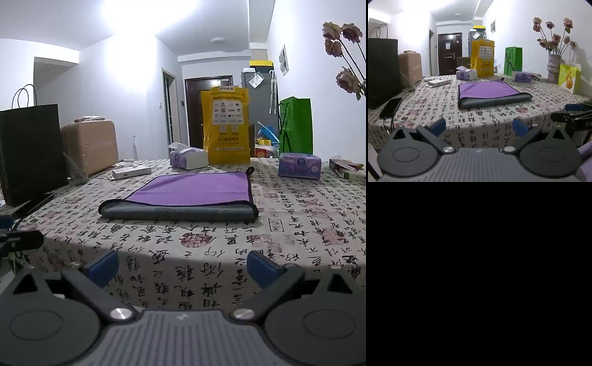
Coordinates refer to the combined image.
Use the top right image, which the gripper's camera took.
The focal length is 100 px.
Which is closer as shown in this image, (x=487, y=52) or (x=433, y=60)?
(x=487, y=52)

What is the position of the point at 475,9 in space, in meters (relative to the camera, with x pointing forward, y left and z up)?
(2.785, 0.161, 2.972)

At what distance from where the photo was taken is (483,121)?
269mm

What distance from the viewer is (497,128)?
0.26 m

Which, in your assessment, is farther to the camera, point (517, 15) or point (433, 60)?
point (433, 60)

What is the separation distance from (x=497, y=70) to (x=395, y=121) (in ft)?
7.55

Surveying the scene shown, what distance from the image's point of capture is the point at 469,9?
2.85 metres

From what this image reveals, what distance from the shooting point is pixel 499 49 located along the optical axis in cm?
211.7

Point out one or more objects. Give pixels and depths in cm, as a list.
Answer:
- table [494,116]: 29.5 cm
- black phone [391,108]: 29.5 cm
- purple towel [488,89]: 51.2 cm
- small white box [439,82]: 59.8 cm

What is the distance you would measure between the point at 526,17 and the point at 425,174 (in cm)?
156.3

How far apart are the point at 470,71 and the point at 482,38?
2.85 metres

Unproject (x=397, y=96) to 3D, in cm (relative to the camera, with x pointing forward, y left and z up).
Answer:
(43.2, 43.8, -1.4)

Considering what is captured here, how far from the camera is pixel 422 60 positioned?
2609mm

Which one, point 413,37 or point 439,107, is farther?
point 413,37

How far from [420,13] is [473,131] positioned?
11.757 feet

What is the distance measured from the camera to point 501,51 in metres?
2.02

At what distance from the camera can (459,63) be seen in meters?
1.44

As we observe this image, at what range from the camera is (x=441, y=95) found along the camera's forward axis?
17.77 inches
